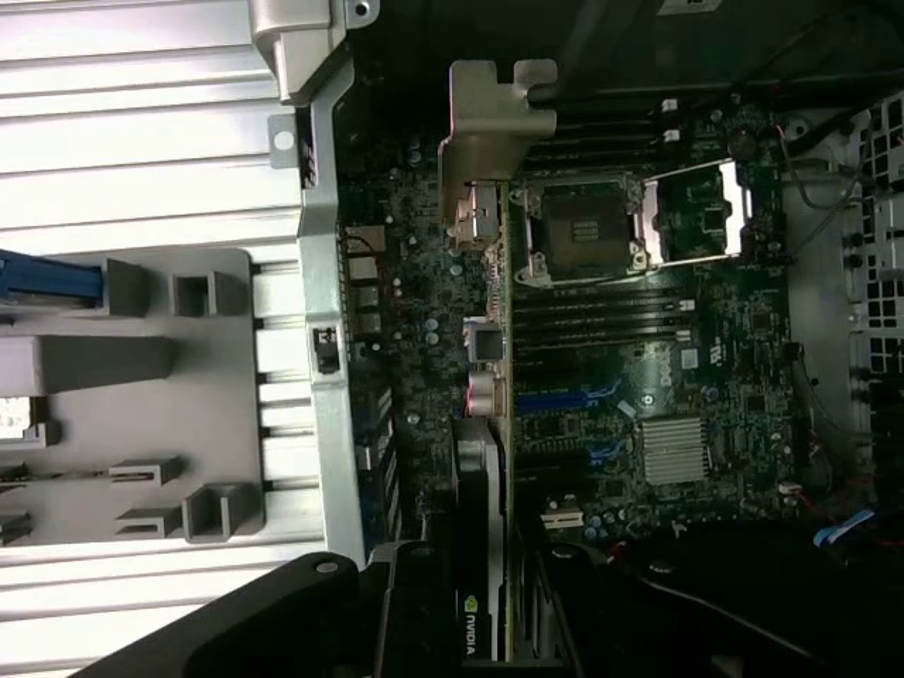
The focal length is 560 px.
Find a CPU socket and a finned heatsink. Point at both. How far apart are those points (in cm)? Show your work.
CPU socket: pixel (582, 228), depth: about 38.5 cm
Finned heatsink: pixel (677, 449), depth: about 38.7 cm
Difference in the image plane: about 16.8 cm
Depth difference = 38.7 - 38.5 = 0.2 cm
Distance = sqrt(difference in the image plane^2 + depth difference^2) = sqrt(16.8^2 + 0.2^2) = 16.8 cm
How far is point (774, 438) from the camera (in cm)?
39.3
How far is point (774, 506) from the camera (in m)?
0.40
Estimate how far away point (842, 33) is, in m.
0.32
